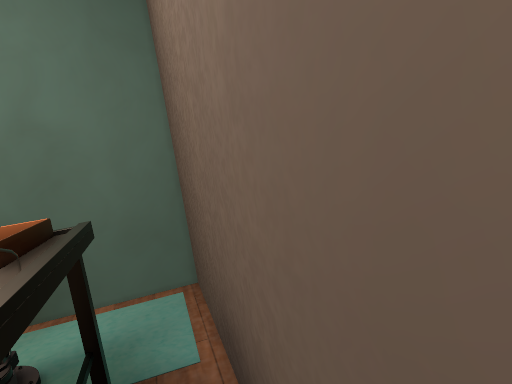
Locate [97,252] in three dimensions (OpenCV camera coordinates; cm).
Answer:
(-115.3, 44.0, 250.8)

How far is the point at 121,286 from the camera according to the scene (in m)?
2.576

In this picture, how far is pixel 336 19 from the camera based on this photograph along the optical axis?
1.024 feet

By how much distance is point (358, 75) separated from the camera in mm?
297

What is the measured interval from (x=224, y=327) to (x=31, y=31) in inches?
89.11

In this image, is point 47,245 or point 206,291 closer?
point 47,245

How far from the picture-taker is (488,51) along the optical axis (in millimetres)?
186

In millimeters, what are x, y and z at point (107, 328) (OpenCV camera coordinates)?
(-938, 862, 2178)

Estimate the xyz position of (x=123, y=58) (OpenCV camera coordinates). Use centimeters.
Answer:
(-94.4, -95.1, 245.7)

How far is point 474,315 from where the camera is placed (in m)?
0.227

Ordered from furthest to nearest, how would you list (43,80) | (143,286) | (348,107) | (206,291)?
(143,286), (43,80), (206,291), (348,107)

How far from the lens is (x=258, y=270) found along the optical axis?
76.7 cm

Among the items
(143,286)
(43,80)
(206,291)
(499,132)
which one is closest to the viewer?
(499,132)

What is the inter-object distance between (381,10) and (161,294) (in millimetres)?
2659

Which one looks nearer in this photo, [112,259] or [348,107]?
[348,107]

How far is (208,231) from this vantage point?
4.910 ft

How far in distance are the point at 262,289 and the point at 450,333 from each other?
542 millimetres

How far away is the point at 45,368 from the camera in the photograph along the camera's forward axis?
1828 mm

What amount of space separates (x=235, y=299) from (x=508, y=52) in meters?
1.076

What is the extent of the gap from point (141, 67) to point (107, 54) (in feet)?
0.775

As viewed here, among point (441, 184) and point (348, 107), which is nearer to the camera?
point (441, 184)

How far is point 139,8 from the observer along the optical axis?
2.461 m

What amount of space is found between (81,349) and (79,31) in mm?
2049
